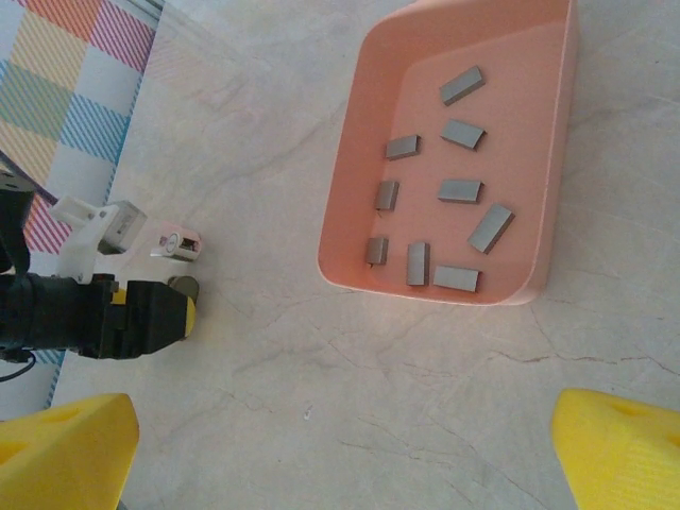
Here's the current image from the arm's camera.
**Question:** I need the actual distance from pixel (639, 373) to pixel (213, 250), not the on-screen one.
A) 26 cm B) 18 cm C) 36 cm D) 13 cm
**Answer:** C

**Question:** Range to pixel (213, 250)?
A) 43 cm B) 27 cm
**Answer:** A

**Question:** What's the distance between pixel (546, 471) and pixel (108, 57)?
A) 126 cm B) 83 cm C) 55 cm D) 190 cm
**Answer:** B

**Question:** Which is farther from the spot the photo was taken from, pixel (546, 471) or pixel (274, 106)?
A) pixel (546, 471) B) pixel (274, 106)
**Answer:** B

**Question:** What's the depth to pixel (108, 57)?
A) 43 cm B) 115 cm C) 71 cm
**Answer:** C

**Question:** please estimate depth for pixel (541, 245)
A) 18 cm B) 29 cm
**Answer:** A

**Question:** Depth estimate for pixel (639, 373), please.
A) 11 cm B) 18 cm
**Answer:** B

